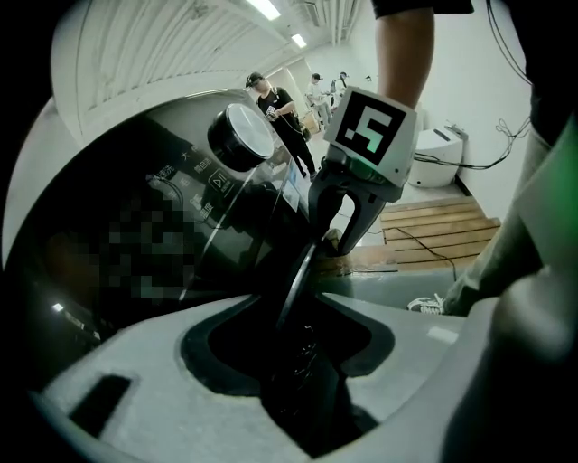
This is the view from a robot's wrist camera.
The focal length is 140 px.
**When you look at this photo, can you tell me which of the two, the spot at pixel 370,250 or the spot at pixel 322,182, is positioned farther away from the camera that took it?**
spot at pixel 370,250

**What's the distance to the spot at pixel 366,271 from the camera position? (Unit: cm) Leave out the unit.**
74.6

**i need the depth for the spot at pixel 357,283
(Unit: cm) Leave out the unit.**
72.7

